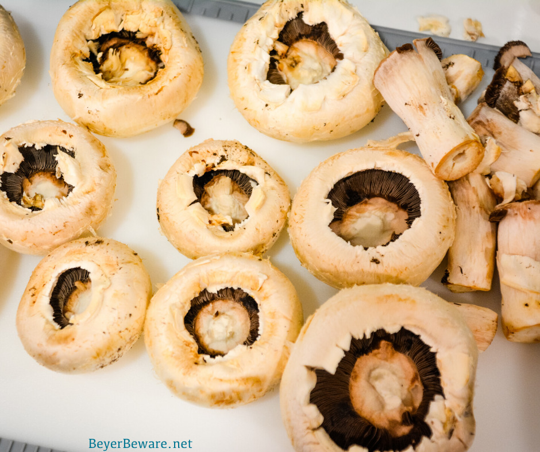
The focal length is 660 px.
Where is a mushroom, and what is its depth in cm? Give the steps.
Position in the image: (372, 218)
Edges: (289, 224), (454, 213)
Apparent size = sqrt((454 - 289)^2 + (224 - 213)^2) = 165 px
Physical size ≈ 5.4 cm
Depth = focal length * physical size / apparent size = 660 * 5.4 / 165 = 21.6 cm
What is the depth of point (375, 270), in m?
0.205
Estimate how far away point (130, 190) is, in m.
0.252
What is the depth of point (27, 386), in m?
0.229
